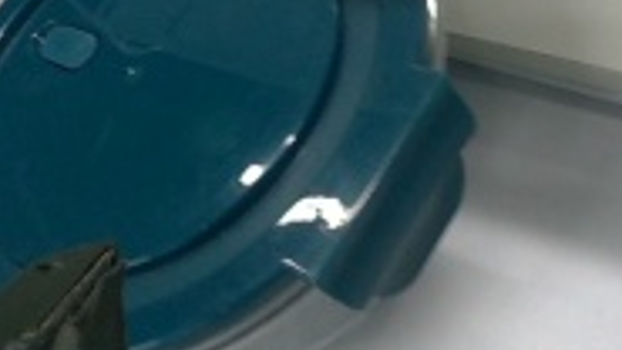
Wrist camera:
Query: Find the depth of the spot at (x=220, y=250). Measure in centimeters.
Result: 15.0 centimeters.
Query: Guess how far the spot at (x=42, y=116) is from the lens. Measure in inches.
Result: 7.6 inches.
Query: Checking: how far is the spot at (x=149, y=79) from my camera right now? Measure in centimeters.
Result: 18.3 centimeters.
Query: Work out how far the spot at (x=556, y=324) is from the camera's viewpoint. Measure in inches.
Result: 7.2 inches.
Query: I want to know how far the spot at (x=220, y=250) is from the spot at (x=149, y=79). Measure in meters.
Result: 0.055 meters.
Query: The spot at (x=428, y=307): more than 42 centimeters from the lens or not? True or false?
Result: False.
